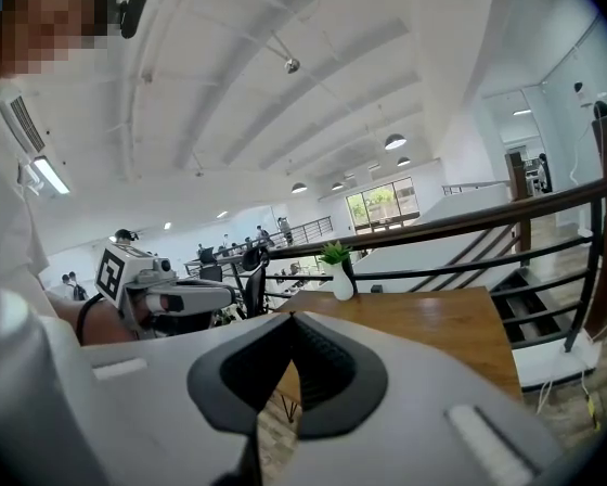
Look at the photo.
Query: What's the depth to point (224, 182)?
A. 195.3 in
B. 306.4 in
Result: A
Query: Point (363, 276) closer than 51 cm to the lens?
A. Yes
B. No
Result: B
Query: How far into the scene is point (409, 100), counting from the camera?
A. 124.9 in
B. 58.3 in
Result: A
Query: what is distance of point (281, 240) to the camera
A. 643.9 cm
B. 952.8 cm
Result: A
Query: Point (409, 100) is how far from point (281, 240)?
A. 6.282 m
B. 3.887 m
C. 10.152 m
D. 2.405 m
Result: A
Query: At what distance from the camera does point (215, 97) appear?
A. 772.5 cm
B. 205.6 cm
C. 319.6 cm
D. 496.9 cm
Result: B
